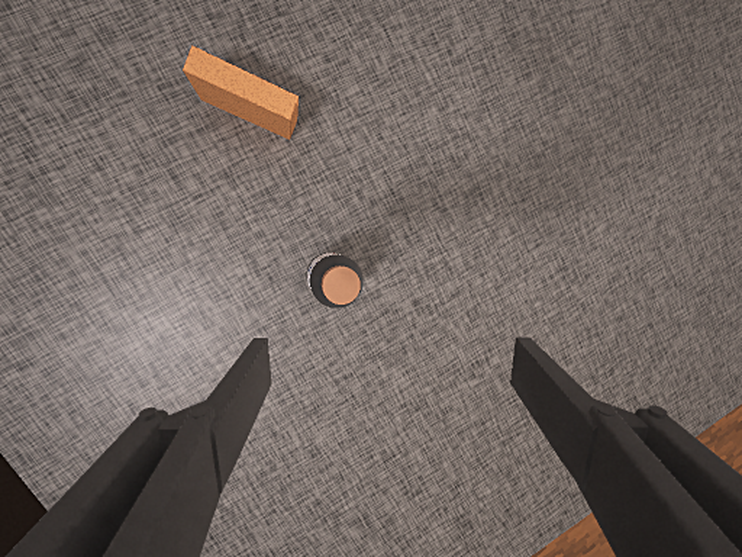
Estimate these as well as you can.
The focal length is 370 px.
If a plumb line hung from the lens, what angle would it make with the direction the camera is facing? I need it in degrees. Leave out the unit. 14
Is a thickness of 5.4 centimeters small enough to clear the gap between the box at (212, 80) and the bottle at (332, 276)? Yes
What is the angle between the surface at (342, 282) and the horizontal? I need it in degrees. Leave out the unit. 0
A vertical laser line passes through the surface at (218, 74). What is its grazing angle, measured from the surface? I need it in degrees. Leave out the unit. 89
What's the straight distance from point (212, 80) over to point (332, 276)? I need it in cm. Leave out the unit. 17.7
